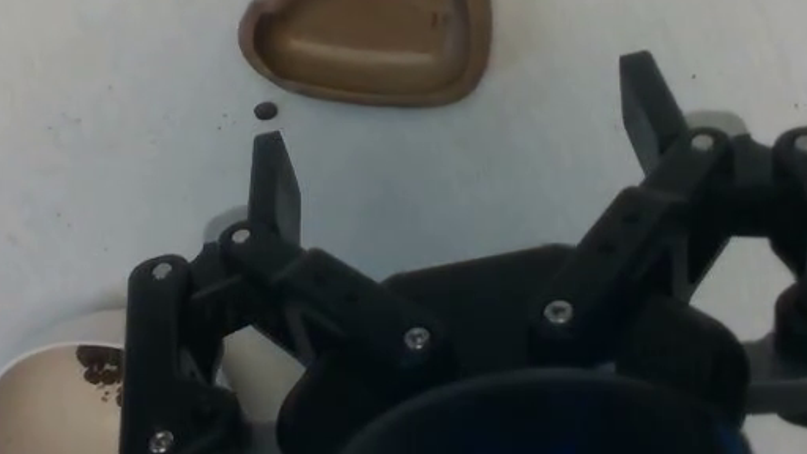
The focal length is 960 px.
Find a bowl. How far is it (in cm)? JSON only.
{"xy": [371, 10], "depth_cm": 37.0}
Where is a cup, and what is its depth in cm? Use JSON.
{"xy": [57, 437], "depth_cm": 47.9}
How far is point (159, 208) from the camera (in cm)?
43.3
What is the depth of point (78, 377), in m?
0.482
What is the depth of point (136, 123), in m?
0.411
